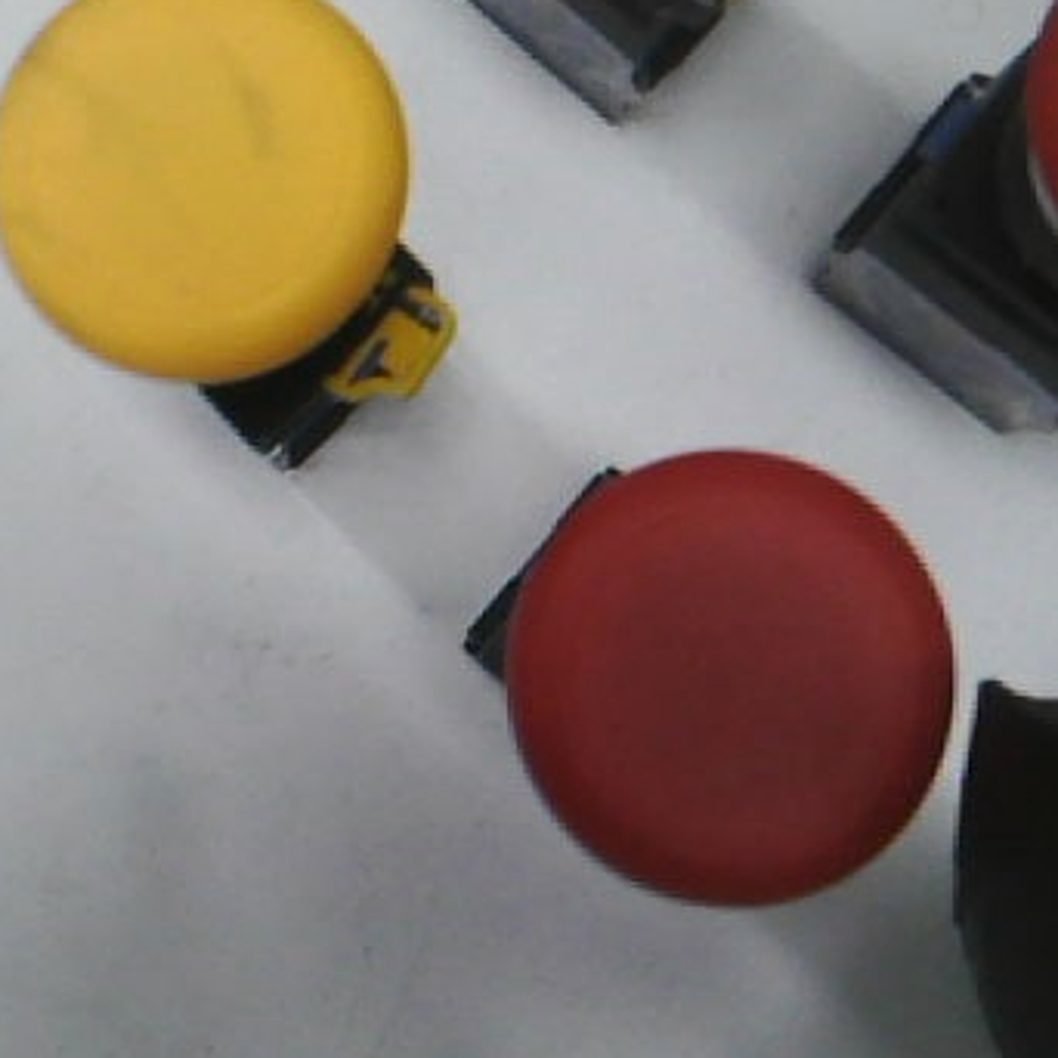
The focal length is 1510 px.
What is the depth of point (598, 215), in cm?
21.1
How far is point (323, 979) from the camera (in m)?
0.200
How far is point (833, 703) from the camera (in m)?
0.129
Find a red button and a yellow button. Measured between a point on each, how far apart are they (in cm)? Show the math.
Red button: pixel (731, 663), depth ≈ 12.9 cm
Yellow button: pixel (196, 162), depth ≈ 13.5 cm
Difference in the image plane ≈ 6.4 cm
Depth difference = 13.5 - 12.9 = 0.6 cm
Distance = sqrt(difference in the image plane^2 + depth difference^2) = sqrt(6.4^2 + 0.6^2) = 6.4 cm
